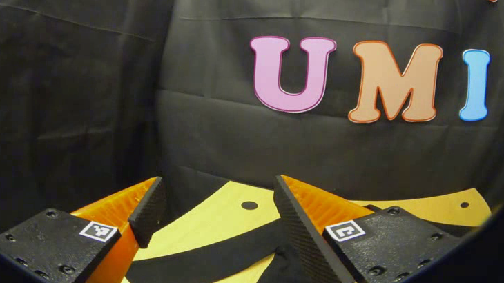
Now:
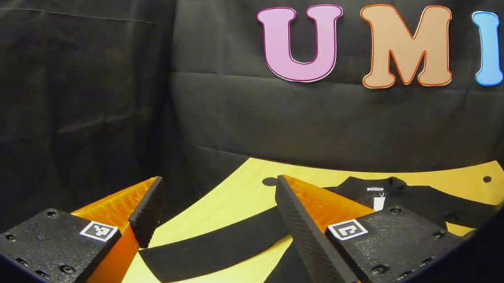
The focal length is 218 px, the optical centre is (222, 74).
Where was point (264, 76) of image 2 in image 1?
[250, 103]
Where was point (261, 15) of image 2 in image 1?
[254, 42]
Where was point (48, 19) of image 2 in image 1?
[42, 22]
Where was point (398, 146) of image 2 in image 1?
[377, 178]
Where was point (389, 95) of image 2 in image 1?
[372, 129]
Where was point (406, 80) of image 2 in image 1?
[390, 115]
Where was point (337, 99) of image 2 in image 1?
[321, 130]
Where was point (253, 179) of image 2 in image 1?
[233, 201]
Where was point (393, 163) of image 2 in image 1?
[371, 192]
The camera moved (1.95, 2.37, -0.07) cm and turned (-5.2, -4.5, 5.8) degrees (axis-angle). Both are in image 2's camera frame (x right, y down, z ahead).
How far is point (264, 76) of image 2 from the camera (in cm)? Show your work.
Same point in image 1: (250, 103)
Lens distortion: small
Corrected for the turn = (250, 103) rotated by (5.2, 4.5, -5.8) degrees = (269, 79)
Shift in x = 269 - 264 = 5 px, too small to triangulate
Estimated depth ~ 78.4 cm
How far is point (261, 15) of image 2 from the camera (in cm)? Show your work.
Same point in image 1: (254, 42)
Lens distortion: too large to triangulate
Estimated depth ~ 79.9 cm
